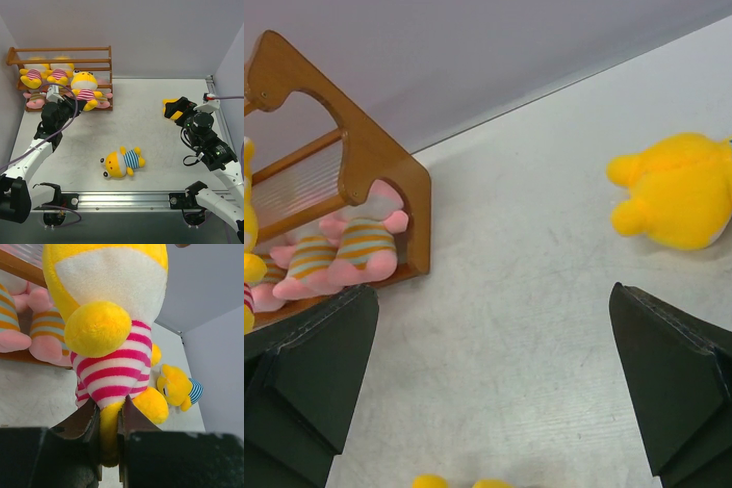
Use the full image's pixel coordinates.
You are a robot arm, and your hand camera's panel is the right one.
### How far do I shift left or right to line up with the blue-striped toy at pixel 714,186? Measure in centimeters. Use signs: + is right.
+20.4

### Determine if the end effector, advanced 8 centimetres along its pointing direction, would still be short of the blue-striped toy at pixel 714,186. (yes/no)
Yes

